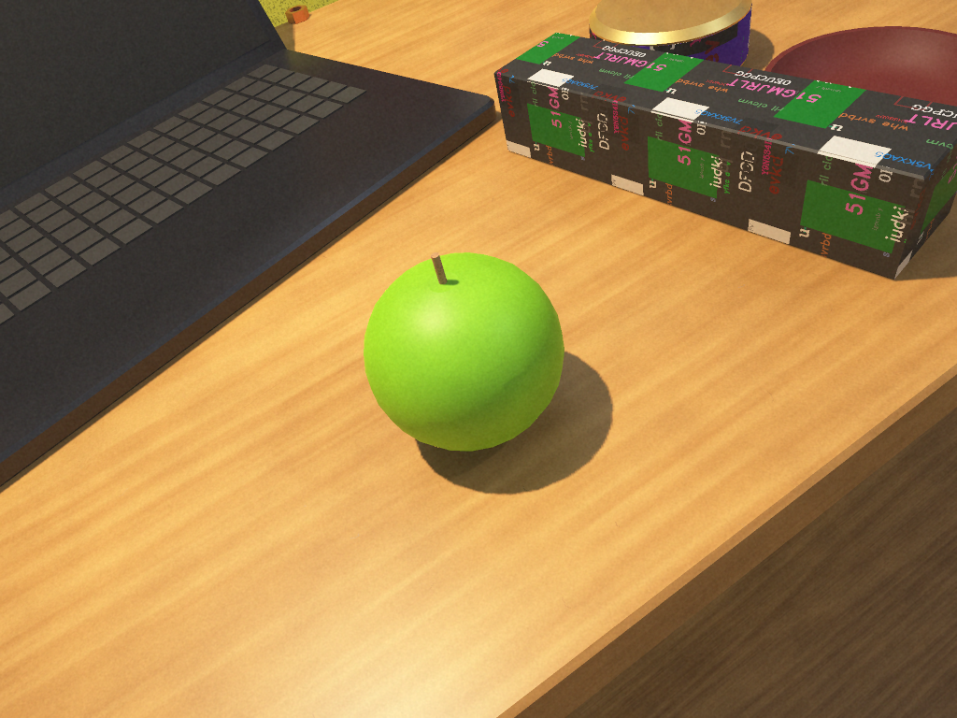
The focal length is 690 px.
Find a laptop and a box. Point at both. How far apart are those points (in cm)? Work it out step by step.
Laptop: at (174, 186), depth: about 38.5 cm
Box: at (740, 145), depth: about 26.2 cm
Difference across the image: about 26.8 cm
Depth difference = 38.5 - 26.2 = 12.3 cm
Straight-line distance = sqrt(difference across the image^2 + depth difference^2) = sqrt(26.8^2 + 12.3^2) = 29.5 cm
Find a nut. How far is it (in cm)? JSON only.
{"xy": [297, 14], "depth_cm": 56.6}
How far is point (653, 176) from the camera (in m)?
0.303
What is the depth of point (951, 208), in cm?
27.1
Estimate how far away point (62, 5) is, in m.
0.418
